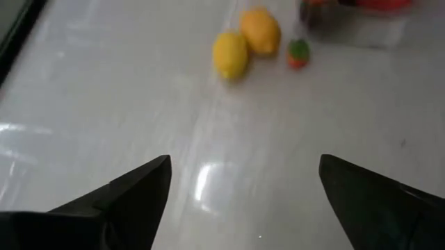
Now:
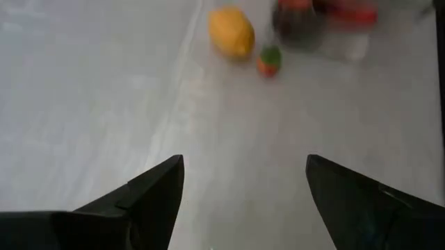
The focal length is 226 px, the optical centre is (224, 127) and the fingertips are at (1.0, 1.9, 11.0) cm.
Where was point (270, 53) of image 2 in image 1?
[297, 47]
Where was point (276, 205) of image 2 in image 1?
[307, 204]
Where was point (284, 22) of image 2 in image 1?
[312, 15]
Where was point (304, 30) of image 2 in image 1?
[333, 23]
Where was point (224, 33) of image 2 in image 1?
[252, 33]
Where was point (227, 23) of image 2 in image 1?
[254, 23]
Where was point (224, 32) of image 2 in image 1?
[252, 32]
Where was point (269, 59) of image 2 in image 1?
[297, 53]
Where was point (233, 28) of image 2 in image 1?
[261, 27]
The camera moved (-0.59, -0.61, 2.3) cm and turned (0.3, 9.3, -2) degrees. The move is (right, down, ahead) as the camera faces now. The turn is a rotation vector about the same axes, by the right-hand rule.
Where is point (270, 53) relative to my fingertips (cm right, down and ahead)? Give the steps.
Same point in image 1: (297, 47)
Lens distortion: small
Without the rotation = (297, 47) rotated by (-0.3, -9.3, 2) degrees = (261, 53)
Disparity in x = 261 - 270 = -9 px, too small to triangulate
Depth by eye: about 28.2 cm
Right of the camera = (x - centre x) * depth / focal length = (270 - 224) * 28.2 / 226 = 5.7 cm
Down from the camera = (y - centre y) * depth / focal length = (53 - 127) * 28.2 / 226 = -9.2 cm
From the fingertips = (right, down, depth) - fingertips = (5.7, -9.2, 28.2) - (1.0, 1.9, 11.0) = (4.7, -11.1, 17.2) cm
Between the fingers? no
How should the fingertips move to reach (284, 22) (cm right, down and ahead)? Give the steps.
Same point in image 1: (312, 15)
Lens distortion: small
Without the rotation = (312, 15) rotated by (-0.3, -9.3, 2) degrees = (275, 24)
Disparity in x = 275 - 284 = -9 px, too small to triangulate
Depth by eye: about 28.7 cm
Right of the camera = (x - centre x) * depth / focal length = (284 - 224) * 28.7 / 226 = 7.6 cm
Down from the camera = (y - centre y) * depth / focal length = (22 - 127) * 28.7 / 226 = -13.3 cm
From the fingertips = (right, down, depth) - fingertips = (7.6, -13.3, 28.7) - (1.0, 1.9, 11.0) = (6.6, -15.2, 17.7) cm
Between the fingers? no
